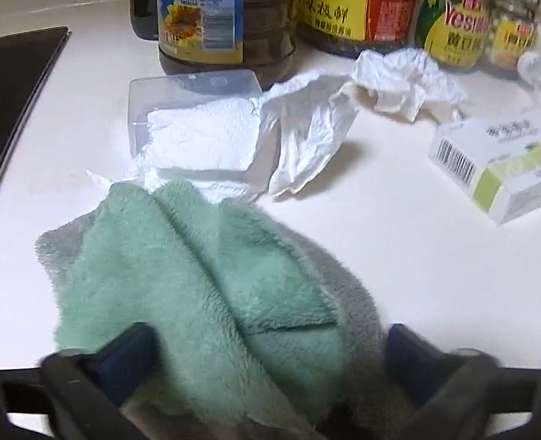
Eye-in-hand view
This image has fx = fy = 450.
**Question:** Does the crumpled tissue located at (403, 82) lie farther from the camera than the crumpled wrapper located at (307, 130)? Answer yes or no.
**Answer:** Yes.

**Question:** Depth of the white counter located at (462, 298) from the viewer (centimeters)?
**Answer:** 20.6

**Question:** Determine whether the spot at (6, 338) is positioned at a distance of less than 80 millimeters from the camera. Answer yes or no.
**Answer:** No.

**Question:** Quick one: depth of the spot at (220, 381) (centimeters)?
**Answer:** 12.7

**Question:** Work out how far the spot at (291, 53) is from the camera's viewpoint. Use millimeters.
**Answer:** 333

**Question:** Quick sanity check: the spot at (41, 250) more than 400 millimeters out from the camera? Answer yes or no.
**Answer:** No.

